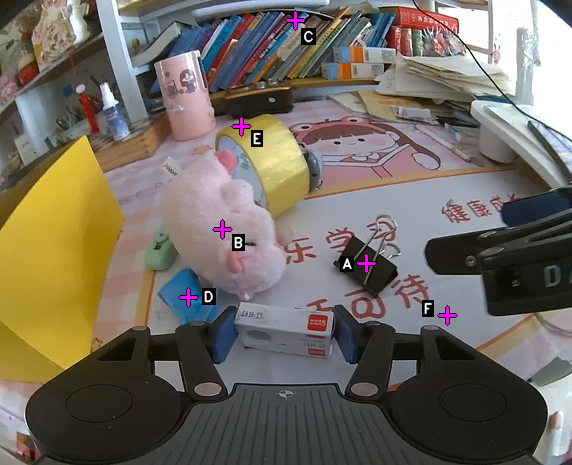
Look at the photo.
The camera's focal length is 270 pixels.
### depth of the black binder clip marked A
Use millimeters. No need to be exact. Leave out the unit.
181

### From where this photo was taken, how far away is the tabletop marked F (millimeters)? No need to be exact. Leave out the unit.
157

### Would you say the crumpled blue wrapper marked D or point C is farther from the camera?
point C

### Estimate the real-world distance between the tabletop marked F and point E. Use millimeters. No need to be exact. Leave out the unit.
211

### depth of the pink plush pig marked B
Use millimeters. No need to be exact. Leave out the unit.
161

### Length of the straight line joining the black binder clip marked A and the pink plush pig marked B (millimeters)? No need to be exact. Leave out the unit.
100

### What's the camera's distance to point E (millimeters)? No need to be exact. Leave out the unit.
198

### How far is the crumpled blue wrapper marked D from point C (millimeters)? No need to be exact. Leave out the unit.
625

